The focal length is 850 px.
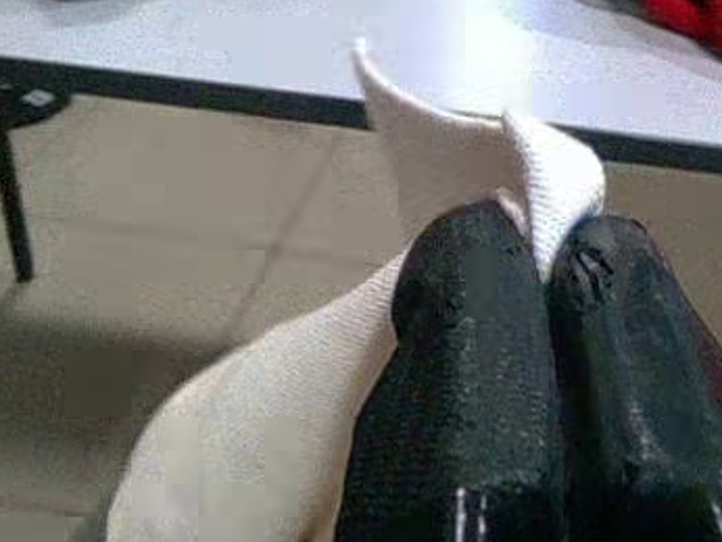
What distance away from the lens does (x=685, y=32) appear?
1.566ft

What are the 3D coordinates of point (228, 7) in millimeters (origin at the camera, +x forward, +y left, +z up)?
(481, 74, 149)

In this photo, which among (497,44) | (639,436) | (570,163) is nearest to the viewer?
(639,436)

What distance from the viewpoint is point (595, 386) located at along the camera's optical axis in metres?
0.07

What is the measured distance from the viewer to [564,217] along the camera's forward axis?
3.38 inches

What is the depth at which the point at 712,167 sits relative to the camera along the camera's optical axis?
1.228 feet

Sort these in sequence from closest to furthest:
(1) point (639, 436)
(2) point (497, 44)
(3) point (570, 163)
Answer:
(1) point (639, 436), (3) point (570, 163), (2) point (497, 44)

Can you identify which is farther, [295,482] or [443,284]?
[295,482]

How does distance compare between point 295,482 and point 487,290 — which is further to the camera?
point 295,482

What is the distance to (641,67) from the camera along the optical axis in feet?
1.43

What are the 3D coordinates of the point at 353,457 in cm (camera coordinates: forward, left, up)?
(6.7, 0.0, -1.4)

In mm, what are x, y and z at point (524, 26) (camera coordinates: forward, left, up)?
(478, -95, 142)

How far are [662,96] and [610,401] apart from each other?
1.250 feet

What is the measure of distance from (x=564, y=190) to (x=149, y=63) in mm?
362

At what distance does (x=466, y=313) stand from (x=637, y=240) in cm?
2.2

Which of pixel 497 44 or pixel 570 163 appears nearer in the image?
pixel 570 163

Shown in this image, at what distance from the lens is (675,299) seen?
0.239ft

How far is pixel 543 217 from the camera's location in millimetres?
85

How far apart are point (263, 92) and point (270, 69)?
0.069ft

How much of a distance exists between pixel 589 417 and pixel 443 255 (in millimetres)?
21

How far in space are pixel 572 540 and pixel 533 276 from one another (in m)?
0.02

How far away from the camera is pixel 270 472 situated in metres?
0.12

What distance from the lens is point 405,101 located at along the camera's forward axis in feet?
0.39
